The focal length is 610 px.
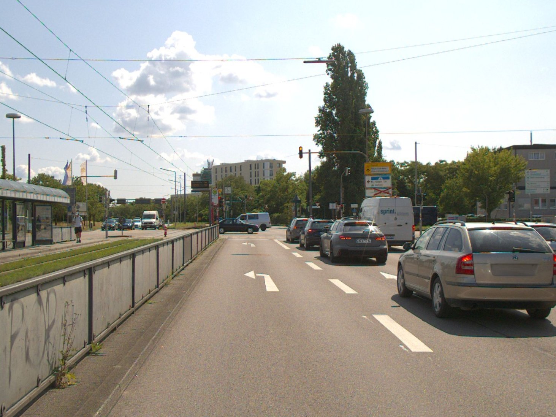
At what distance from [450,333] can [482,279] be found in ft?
3.33

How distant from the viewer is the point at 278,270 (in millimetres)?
17563

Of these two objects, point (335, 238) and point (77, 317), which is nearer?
point (77, 317)

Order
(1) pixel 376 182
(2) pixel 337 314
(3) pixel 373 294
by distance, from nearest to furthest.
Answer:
(2) pixel 337 314 → (3) pixel 373 294 → (1) pixel 376 182

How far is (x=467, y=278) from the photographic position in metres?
8.88

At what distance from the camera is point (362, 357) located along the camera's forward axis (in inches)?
269

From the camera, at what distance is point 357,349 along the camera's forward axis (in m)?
7.26

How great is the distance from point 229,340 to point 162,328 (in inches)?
39.0

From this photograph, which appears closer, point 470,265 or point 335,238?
point 470,265

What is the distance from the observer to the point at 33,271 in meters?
17.5

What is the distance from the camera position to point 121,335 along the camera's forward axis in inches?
290

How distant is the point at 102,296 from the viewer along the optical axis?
6.89 metres

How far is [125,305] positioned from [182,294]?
3074mm

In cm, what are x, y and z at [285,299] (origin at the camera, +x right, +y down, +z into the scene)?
(15, 162, 1143)

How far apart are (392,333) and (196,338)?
266 cm

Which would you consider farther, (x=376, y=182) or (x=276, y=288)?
(x=376, y=182)

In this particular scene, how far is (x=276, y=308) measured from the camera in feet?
33.8

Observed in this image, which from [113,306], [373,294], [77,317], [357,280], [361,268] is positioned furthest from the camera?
[361,268]

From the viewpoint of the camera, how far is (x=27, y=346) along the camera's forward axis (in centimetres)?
439

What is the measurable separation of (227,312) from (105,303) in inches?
119

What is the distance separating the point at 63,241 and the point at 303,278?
2385 cm

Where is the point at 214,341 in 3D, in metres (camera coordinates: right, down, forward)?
(-0.78, 1.56, 7.52)

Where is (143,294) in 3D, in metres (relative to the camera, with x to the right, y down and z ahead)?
(-2.16, 1.31, 9.82)
